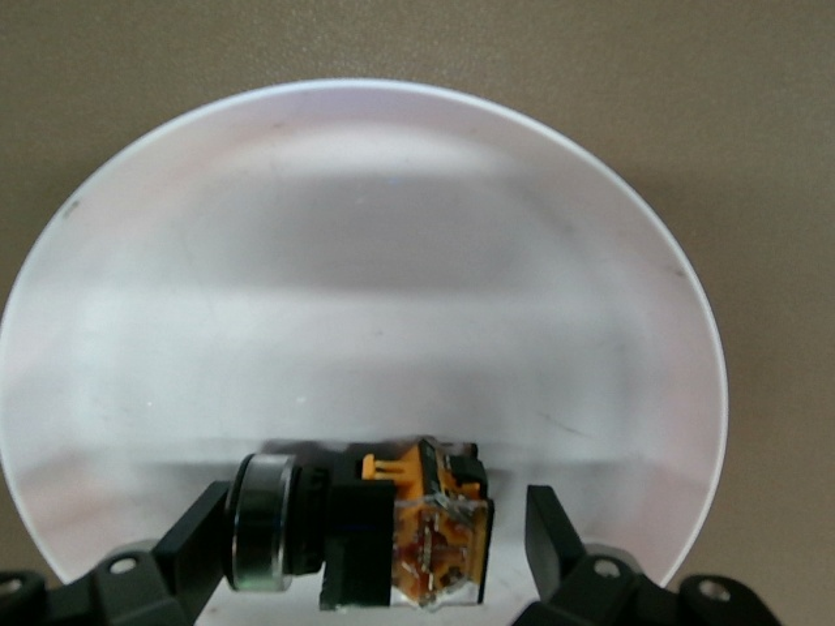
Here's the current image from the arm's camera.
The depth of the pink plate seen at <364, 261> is 13cm.
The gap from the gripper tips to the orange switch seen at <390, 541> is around 4cm.
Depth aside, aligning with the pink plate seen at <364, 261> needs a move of 0cm to the left and 8cm up.
